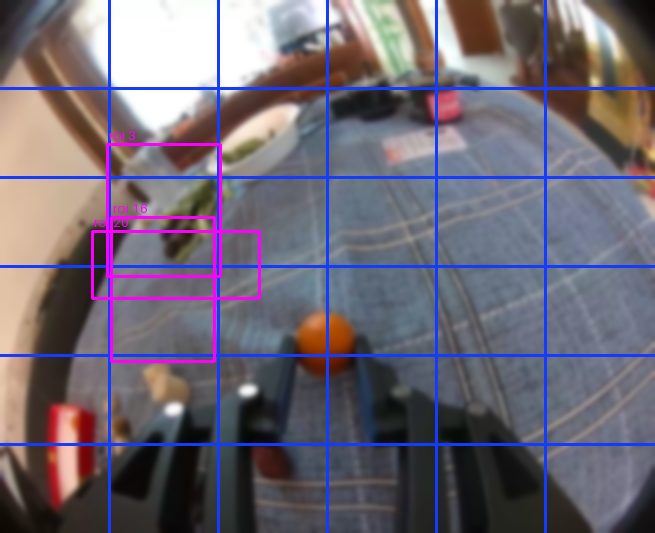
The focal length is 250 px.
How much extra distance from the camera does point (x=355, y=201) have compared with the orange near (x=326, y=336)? about 9.4cm
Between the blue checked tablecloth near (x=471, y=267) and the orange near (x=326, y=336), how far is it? about 9.4cm
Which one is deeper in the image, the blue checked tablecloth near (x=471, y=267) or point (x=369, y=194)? point (x=369, y=194)
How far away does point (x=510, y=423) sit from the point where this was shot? about 7.8cm
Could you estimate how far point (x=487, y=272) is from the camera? about 12.4cm
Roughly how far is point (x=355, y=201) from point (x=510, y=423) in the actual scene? about 18.9cm
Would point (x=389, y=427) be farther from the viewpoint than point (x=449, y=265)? no
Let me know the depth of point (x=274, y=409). about 7.0cm
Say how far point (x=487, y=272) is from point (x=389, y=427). about 10.7cm
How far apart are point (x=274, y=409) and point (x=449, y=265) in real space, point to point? about 12.3cm
